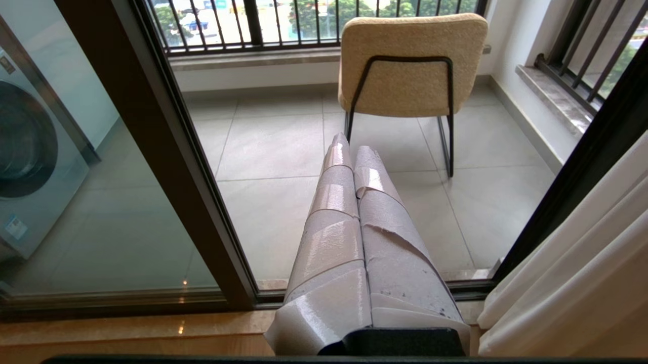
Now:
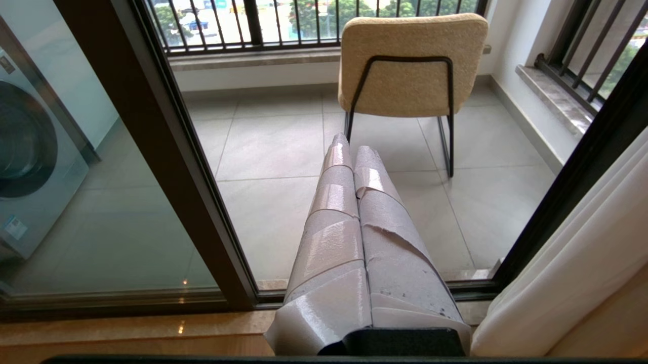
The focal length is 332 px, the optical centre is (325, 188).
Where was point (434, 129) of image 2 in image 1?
[434, 129]
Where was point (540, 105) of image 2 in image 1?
[540, 105]
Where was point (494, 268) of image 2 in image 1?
[494, 268]
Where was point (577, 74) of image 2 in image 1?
[577, 73]
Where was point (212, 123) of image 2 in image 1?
[212, 123]
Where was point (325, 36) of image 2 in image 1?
[325, 36]
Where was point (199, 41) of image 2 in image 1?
[199, 41]
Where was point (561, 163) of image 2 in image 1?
[560, 162]
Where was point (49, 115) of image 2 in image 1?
[50, 115]
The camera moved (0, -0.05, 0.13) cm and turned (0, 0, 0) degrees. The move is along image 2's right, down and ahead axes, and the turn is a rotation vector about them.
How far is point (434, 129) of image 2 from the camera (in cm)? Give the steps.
Same point in image 1: (434, 129)
Lens distortion: small
Corrected for the turn = (434, 129) rotated by (0, 0, 0) degrees = (434, 129)
Disparity in x = 434 − 434 = 0 px, too small to triangulate
Depth by eye ≈ 200.0 cm
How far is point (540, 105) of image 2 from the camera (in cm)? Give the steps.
Same point in image 1: (540, 105)
Lens distortion: small
Corrected for the turn = (540, 105) rotated by (0, 0, 0) degrees = (540, 105)
Disparity in x = 540 − 540 = 0 px, too small to triangulate
Depth by eye ≈ 178.5 cm
